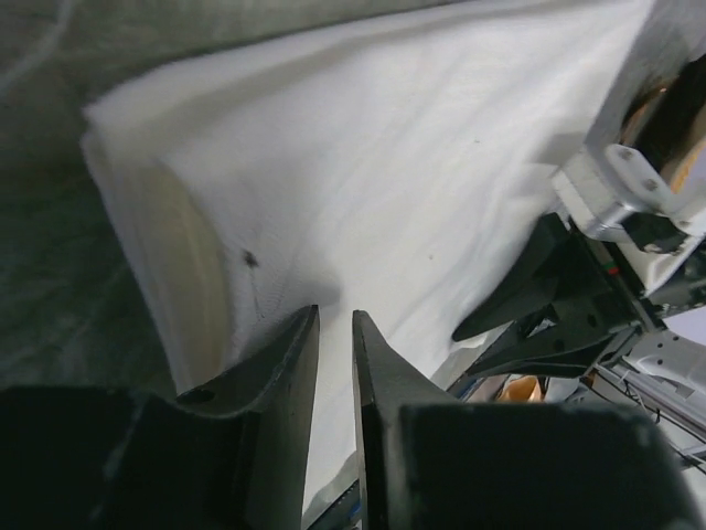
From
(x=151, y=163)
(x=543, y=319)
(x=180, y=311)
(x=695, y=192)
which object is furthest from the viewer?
(x=543, y=319)

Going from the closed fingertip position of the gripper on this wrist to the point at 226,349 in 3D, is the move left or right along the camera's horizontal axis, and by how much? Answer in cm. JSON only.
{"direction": "left", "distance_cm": 3.0}

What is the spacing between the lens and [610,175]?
0.182 meters

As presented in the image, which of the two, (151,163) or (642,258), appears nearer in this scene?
(151,163)

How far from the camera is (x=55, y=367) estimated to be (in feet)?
0.296

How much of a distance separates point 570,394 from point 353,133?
1.042 metres

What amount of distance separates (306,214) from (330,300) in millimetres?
46

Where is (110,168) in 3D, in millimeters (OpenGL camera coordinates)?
(-43, 18, -76)

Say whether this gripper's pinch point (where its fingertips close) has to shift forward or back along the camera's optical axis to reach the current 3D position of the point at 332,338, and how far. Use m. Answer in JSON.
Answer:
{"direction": "forward", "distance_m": 0.025}

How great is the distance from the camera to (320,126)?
0.106 m

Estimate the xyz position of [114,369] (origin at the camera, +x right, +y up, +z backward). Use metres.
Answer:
(-0.057, -0.024, -0.102)

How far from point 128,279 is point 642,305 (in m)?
0.238

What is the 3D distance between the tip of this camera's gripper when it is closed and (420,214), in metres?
0.057

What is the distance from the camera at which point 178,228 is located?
92 mm

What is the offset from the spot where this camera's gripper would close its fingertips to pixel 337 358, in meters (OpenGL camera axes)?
(0.000, -0.021, -0.037)

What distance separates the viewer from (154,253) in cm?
9.2

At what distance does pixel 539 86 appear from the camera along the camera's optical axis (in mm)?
185

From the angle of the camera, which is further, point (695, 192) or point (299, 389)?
point (695, 192)

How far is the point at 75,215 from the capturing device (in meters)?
0.077

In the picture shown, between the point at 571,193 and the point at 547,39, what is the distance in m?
0.068

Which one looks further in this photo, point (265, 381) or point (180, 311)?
point (180, 311)

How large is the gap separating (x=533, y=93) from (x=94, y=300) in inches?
7.15

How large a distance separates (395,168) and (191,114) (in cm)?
7.5

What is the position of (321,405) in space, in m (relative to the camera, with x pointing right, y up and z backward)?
(-0.014, -0.064, -0.200)

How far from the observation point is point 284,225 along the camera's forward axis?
11.7 centimetres

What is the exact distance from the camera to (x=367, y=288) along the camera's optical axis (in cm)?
17.6

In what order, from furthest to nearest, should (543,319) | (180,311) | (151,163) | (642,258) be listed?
(543,319) → (642,258) → (180,311) → (151,163)
